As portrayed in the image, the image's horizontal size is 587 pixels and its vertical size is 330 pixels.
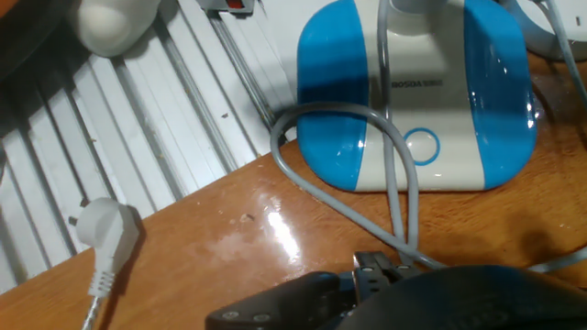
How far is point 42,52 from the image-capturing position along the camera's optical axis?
1.183ft

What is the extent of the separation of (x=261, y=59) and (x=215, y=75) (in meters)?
0.042

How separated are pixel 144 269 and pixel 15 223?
4.55 inches

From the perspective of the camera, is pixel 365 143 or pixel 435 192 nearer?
pixel 365 143

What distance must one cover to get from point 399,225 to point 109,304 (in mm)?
222

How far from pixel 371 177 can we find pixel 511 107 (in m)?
0.108

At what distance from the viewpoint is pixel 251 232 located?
317 millimetres

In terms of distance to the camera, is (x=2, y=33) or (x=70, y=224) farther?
(x=70, y=224)

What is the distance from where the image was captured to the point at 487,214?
0.310 meters

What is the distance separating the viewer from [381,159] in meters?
0.291

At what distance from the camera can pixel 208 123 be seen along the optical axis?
1.112ft

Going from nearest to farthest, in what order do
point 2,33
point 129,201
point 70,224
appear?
point 2,33 < point 70,224 < point 129,201

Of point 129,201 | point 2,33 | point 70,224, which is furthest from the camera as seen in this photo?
point 129,201

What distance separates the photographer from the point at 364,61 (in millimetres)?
302

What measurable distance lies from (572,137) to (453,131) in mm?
106

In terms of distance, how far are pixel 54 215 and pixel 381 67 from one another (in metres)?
0.278

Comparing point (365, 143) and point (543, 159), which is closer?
point (365, 143)

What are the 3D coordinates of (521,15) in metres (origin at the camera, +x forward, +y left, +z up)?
(0.319, -0.170, 0.116)

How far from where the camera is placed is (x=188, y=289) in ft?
1.020

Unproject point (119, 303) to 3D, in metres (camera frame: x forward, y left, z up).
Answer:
(0.312, 0.134, -0.103)

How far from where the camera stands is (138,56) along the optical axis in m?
0.356

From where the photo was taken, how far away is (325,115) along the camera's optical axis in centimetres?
30.2

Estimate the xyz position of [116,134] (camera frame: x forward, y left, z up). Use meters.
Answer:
(0.342, 0.151, 0.027)
